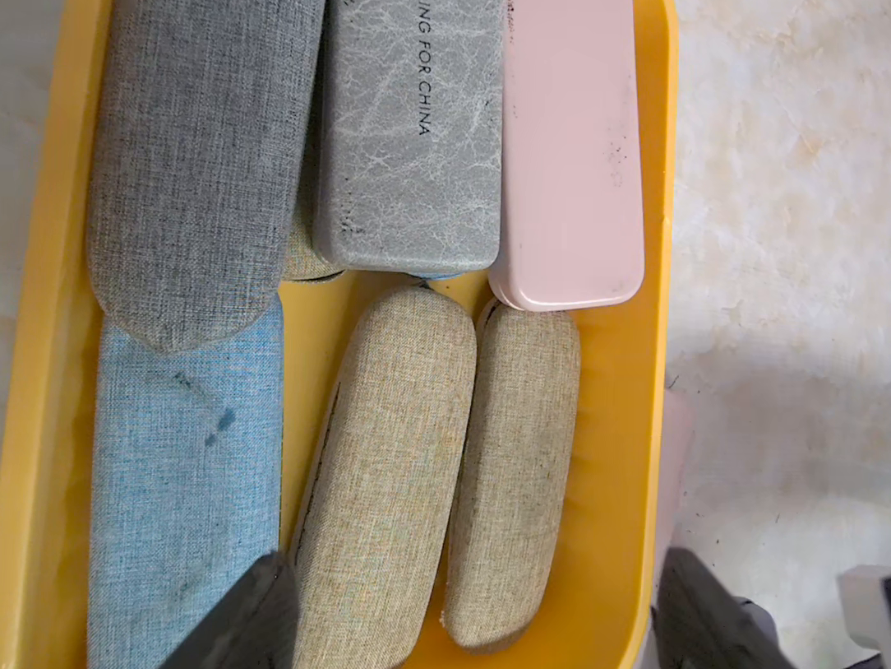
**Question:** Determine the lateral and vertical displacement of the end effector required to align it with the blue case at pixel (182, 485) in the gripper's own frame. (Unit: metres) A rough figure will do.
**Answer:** 0.10 metres left, then 0.05 metres down.

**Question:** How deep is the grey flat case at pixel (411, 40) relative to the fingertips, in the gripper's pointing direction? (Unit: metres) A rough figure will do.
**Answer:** 0.15 metres.

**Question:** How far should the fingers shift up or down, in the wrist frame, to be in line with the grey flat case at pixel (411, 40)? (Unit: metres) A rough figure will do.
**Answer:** 0.07 metres up.

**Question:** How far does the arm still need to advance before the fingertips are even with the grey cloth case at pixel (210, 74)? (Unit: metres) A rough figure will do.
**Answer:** 0.10 metres.

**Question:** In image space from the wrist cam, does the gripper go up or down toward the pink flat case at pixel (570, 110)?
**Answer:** Up.

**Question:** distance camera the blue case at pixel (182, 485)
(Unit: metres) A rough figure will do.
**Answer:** 0.19 metres.

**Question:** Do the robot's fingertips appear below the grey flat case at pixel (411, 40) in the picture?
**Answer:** Yes.

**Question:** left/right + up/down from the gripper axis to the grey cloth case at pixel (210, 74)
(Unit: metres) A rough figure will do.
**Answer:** 0.07 metres left, then 0.07 metres up.

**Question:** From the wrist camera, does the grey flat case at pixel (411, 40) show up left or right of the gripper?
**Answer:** Left.

